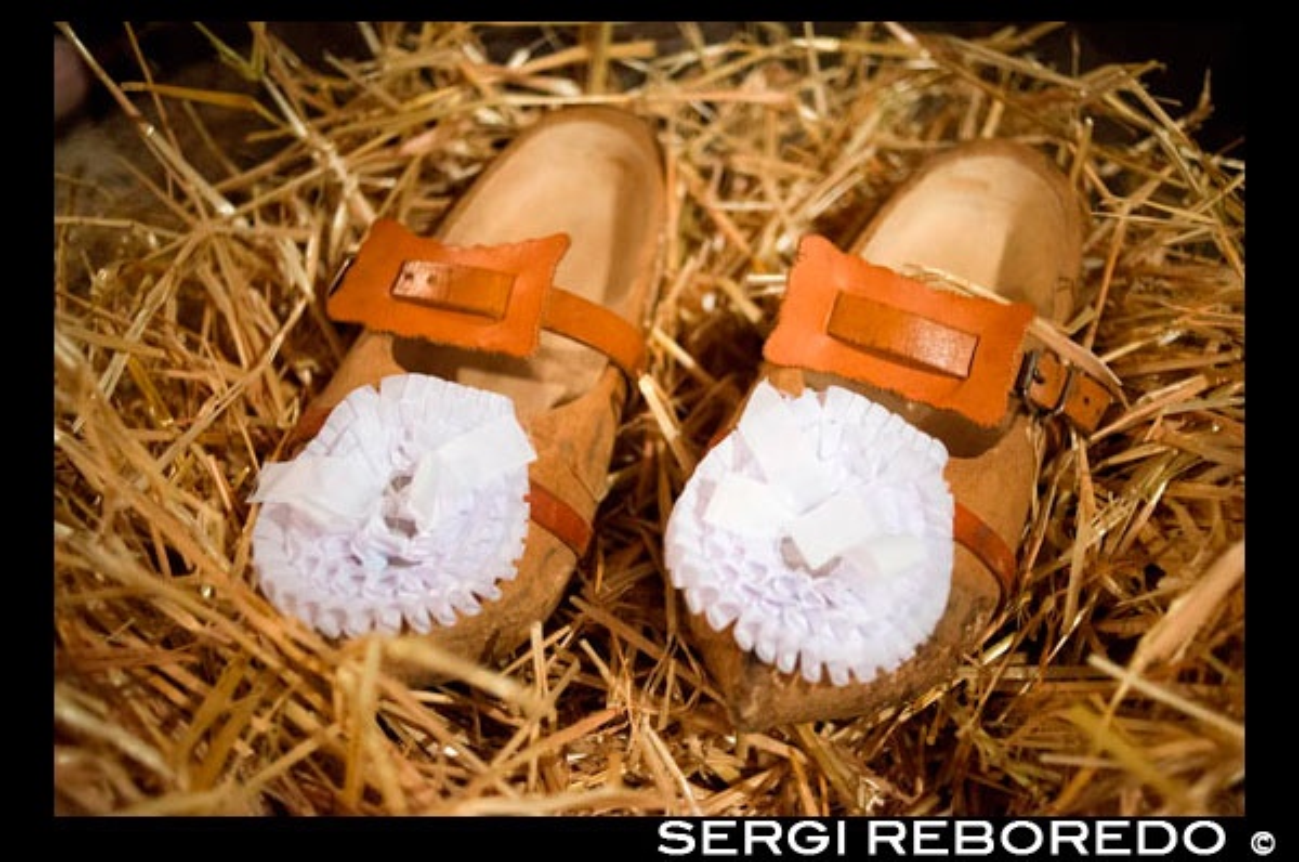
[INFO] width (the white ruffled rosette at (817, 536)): 96mm
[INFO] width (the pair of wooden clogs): 282mm
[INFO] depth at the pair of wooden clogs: 435mm
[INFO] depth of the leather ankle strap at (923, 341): 426mm
